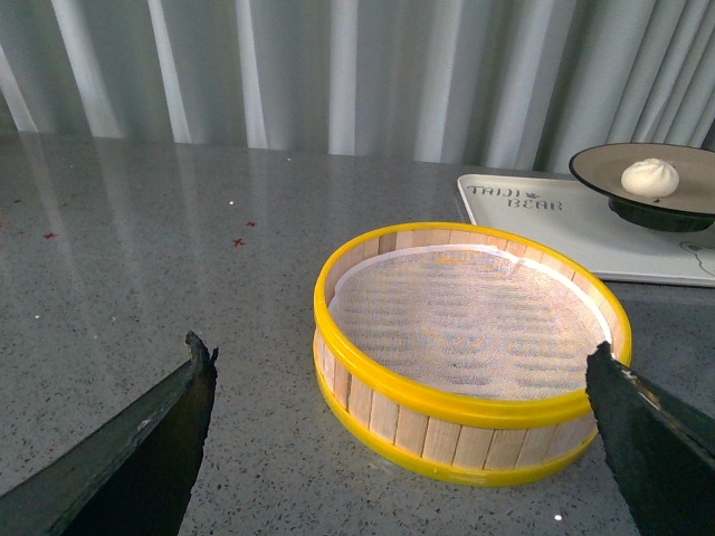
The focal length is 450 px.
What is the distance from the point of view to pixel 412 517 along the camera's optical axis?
0.810 feet

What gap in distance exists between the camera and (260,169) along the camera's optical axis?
2.325 ft

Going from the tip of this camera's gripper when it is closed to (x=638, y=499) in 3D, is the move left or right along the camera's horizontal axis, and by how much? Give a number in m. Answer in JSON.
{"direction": "right", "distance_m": 0.044}

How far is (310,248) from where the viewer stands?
0.495m

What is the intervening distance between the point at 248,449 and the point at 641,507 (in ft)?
0.786

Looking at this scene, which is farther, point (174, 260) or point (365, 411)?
point (174, 260)

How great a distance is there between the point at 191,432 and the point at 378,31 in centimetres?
70.2

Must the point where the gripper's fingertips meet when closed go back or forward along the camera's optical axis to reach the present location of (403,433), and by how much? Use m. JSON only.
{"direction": "forward", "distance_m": 0.156}

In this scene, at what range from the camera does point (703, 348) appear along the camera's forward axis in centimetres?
38.1

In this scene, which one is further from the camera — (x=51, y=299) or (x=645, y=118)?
(x=645, y=118)

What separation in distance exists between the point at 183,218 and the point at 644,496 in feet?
1.790

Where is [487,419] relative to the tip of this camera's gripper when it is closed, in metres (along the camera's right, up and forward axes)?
(0.059, -0.053, 0.128)

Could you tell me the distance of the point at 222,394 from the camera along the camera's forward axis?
1.031 feet

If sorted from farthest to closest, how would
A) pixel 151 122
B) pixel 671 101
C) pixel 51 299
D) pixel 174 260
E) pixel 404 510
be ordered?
pixel 151 122, pixel 671 101, pixel 174 260, pixel 51 299, pixel 404 510

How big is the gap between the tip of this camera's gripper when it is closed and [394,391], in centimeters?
14.8

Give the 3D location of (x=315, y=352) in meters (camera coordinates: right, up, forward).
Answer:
(-0.030, -0.055, 0.319)

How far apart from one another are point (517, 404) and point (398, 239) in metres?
0.201

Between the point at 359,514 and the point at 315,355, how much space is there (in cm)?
10.9

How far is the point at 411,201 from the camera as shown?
62.0 centimetres

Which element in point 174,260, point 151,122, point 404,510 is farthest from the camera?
point 151,122

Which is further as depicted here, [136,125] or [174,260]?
[136,125]

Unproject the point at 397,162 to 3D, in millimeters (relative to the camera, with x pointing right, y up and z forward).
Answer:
(68, 192, 761)

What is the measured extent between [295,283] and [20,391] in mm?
229

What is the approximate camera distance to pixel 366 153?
770mm

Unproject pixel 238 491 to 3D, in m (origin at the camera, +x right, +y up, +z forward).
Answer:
(-0.068, -0.125, 0.254)

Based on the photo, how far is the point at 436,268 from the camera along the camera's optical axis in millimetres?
404

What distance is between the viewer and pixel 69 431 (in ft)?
0.931
